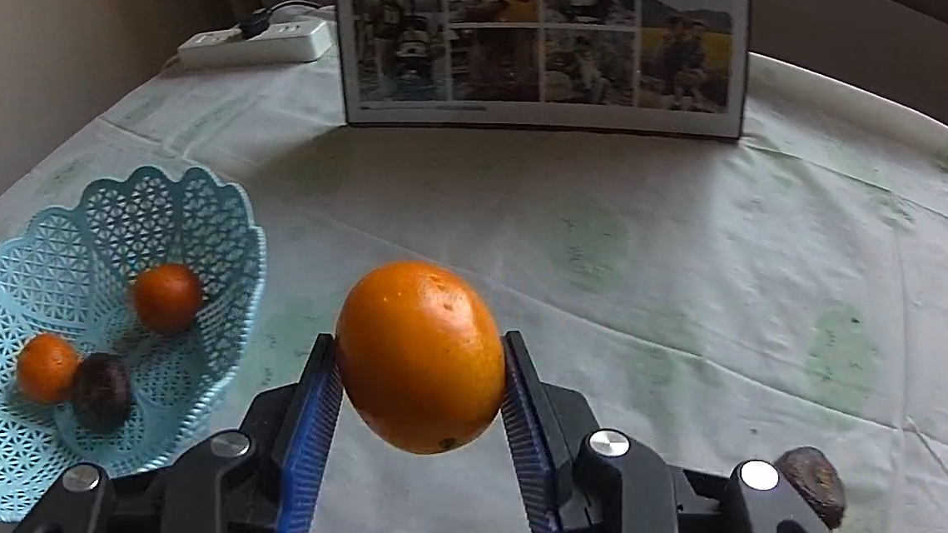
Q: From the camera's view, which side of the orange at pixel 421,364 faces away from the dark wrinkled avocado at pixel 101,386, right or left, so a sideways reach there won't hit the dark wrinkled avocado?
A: Right.
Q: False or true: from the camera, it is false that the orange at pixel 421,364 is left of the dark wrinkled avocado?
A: True.
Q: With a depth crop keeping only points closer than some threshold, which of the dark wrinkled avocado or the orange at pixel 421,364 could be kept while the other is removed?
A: The orange.
